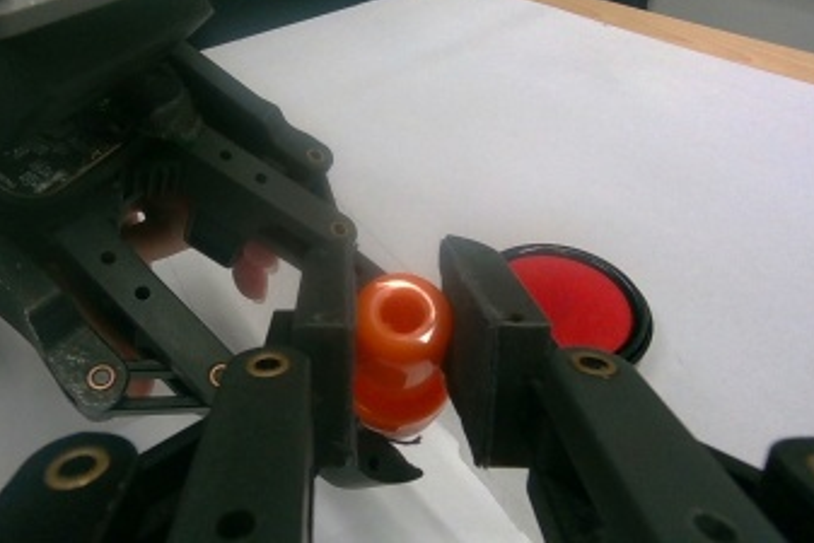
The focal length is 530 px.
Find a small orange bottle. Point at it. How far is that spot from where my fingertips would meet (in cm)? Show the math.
Where the fingertips would meet: at (393, 283), depth ~ 11.2 cm
Small orange bottle: at (404, 312), depth ~ 9.0 cm
Ahead = object depth - fingertip depth = 9.0 - 11.2 = -2.2 cm
Right of the fingertips ~ 0.0 cm
Down from the fingertips ~ 0.4 cm
Total distance = sqrt(ahead**2 + right**2 + down**2) = sqrt((-2.2)**2 + 0.0**2 + 0.4**2) = 2.2 cm
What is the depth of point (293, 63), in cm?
42.6
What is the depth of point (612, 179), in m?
0.28
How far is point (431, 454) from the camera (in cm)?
17.4
